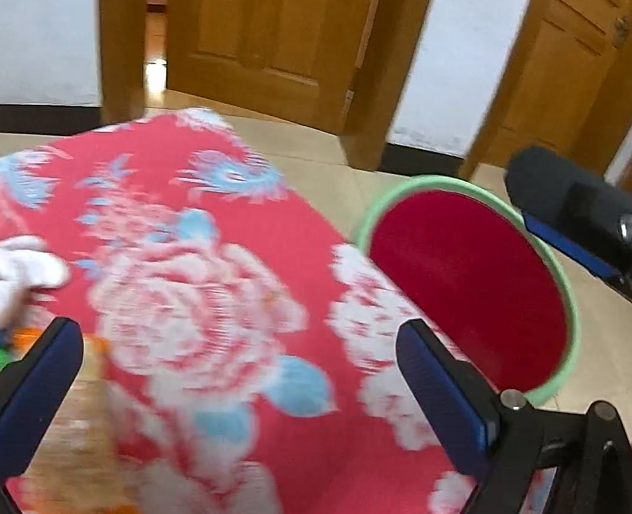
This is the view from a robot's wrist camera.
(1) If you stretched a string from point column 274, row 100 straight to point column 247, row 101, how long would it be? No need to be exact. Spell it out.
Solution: twelve centimetres
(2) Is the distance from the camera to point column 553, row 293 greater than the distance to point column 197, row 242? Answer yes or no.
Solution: yes
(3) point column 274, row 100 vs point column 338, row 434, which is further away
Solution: point column 274, row 100
